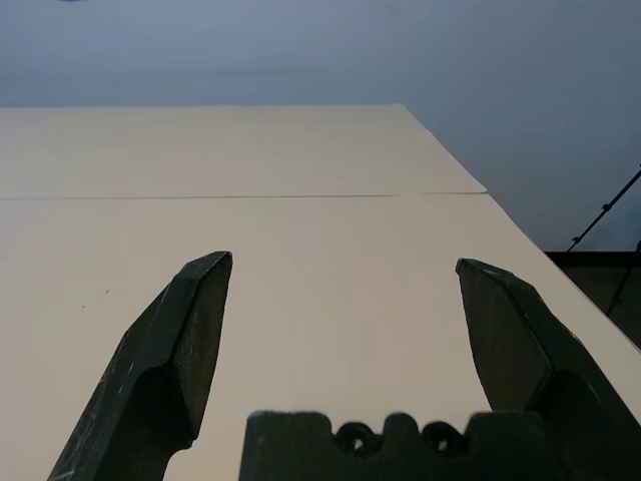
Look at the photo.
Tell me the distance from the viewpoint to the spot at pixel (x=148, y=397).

It's 7.3 centimeters away.

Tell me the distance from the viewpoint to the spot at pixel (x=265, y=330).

It's 28.5 centimeters away.

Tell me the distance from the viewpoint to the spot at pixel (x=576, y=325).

It's 27.9 centimeters away.

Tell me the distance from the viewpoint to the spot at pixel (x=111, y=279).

It's 33.5 centimeters away.

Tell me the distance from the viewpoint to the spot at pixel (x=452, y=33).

It's 83.9 centimeters away.

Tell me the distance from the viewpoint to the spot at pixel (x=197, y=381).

It's 9.0 centimeters away.

